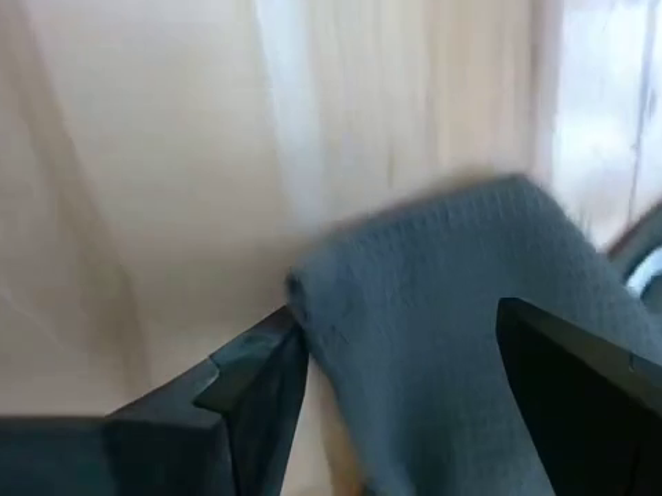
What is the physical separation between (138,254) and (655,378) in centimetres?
9.5

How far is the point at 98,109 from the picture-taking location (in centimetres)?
8.3

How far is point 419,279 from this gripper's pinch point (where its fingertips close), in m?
0.013

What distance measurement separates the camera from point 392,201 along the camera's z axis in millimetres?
110

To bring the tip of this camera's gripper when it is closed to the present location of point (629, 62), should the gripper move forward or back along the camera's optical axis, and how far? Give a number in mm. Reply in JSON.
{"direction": "forward", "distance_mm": 23}

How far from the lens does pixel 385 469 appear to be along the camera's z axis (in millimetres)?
119

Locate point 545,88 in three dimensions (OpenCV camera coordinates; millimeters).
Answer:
(60, -45, 121)

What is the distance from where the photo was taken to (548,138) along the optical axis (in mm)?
126

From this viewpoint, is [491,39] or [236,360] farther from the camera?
[491,39]

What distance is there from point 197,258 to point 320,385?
0.151 ft

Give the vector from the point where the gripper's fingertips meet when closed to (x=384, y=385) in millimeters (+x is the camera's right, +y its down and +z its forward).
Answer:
(-4, 17, 6)

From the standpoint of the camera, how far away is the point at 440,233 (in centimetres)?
11.4

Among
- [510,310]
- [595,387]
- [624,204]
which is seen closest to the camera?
[595,387]

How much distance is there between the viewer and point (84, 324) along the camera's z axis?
3.66 inches

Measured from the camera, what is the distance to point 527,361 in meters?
0.087

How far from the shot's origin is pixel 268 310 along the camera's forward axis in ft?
0.353

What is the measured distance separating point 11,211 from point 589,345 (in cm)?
10.7

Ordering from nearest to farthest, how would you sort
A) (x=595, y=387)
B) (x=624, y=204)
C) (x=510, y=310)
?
(x=595, y=387) → (x=510, y=310) → (x=624, y=204)

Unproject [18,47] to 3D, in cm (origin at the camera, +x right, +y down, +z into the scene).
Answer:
(-5.1, -3.3, 7.6)

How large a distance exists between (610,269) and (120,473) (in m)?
0.126

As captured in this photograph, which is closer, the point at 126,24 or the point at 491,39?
the point at 126,24

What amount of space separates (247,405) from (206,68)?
2.46 inches

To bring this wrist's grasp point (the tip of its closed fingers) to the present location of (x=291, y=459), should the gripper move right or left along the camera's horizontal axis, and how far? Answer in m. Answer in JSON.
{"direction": "left", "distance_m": 0.029}

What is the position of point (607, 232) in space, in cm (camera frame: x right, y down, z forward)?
(9.8, -0.6, 15.0)

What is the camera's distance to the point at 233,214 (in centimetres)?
9.8

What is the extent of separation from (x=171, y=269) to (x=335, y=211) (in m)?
0.038

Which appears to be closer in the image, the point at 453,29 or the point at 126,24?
the point at 126,24
